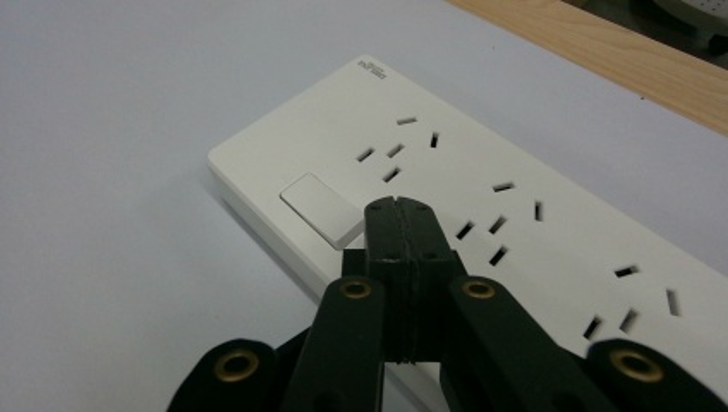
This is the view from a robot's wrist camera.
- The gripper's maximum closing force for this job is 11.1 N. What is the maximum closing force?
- The maximum closing force is 11.1 N.
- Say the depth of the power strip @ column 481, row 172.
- 13.1 cm.
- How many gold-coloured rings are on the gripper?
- There are four gold-coloured rings on the gripper.
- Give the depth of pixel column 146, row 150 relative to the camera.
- 16.7 cm.
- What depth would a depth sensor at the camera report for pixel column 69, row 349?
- 12.1 cm.
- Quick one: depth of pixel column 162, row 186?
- 15.7 cm.
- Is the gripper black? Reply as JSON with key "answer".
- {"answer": "yes"}
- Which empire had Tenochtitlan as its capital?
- The Aztec Empire
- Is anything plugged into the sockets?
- No, nothing is plugged into the sockets in view.
